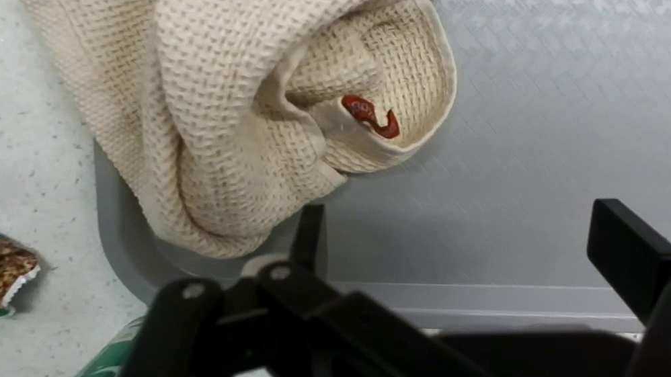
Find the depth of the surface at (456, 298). 11.1 inches
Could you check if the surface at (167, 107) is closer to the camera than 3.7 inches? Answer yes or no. no
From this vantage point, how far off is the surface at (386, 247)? 11.2 inches
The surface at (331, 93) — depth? 8.8 inches
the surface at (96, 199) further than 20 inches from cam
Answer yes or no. no
